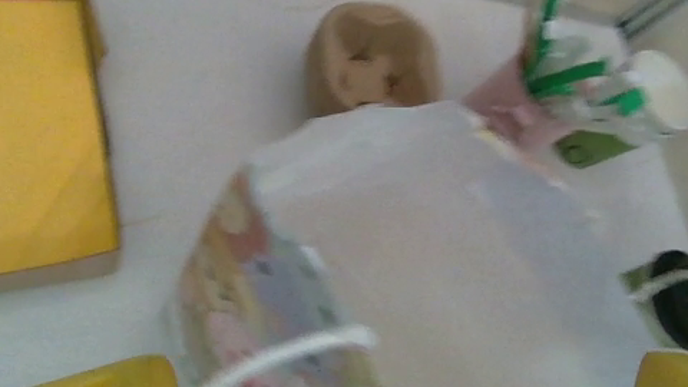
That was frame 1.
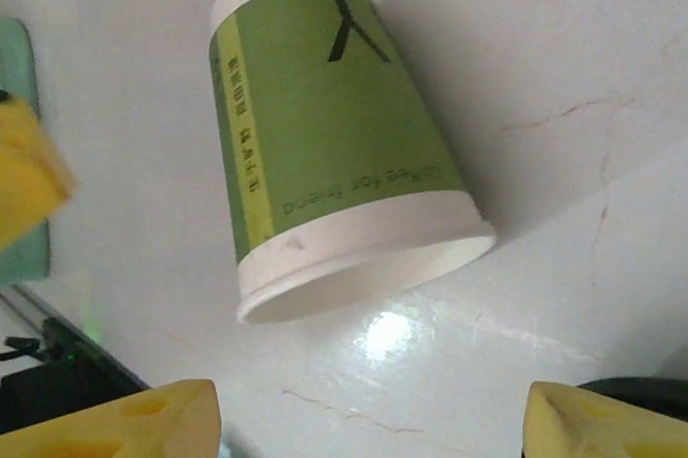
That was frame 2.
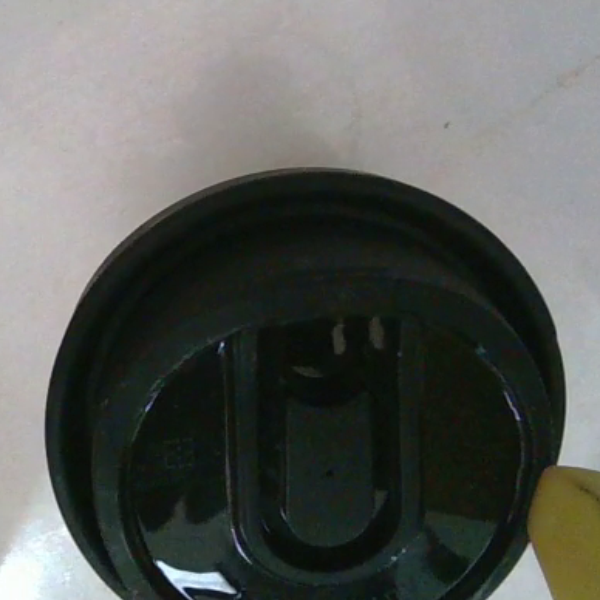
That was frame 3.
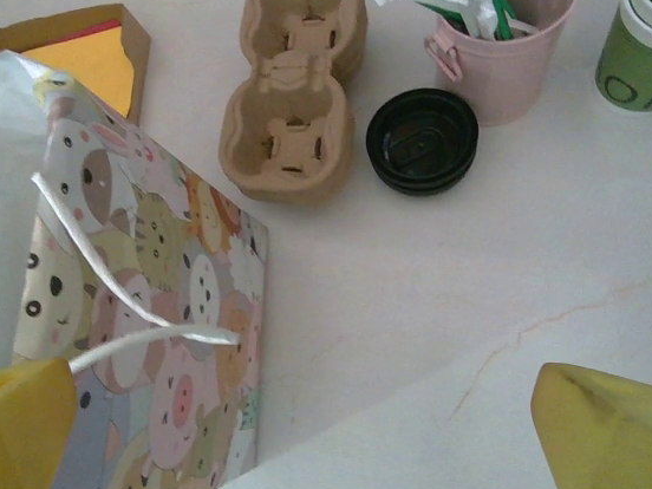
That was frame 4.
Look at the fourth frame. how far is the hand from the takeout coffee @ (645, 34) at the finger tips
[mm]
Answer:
338 millimeters
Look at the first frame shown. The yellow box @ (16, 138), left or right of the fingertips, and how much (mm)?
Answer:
left 257 millimeters
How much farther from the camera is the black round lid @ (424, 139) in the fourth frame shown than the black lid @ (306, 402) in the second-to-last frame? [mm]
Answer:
299 millimeters
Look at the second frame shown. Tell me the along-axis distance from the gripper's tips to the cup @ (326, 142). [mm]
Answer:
79 millimeters
